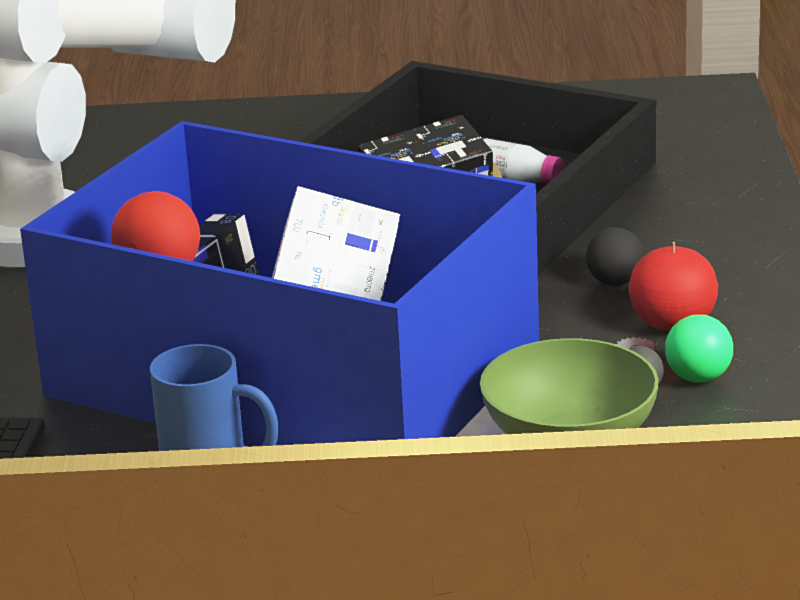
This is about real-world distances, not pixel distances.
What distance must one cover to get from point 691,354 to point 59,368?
0.569 meters

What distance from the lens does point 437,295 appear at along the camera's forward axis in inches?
74.55

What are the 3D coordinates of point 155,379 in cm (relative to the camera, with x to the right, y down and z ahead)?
(-20.3, 6.6, 187.8)

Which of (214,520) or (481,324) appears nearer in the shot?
(214,520)

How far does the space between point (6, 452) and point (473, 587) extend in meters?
0.603

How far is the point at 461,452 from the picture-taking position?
1460 millimetres

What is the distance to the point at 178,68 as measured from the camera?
14.584 ft

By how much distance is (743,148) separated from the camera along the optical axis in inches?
98.26

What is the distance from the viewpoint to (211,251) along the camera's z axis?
2.114m

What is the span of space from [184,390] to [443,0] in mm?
2946

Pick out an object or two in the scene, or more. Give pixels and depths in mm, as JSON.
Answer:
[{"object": "mug", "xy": [202, 400], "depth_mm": 1871}]

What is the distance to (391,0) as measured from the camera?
473.0cm

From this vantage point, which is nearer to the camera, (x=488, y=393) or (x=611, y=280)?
(x=488, y=393)

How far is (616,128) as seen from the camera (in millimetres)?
2371

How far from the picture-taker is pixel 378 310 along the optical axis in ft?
6.043

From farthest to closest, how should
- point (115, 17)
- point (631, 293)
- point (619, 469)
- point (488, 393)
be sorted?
point (115, 17)
point (631, 293)
point (488, 393)
point (619, 469)

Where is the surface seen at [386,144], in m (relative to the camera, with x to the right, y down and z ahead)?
(-0.014, -0.158, 2.300)

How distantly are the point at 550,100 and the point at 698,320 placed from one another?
53.0 centimetres
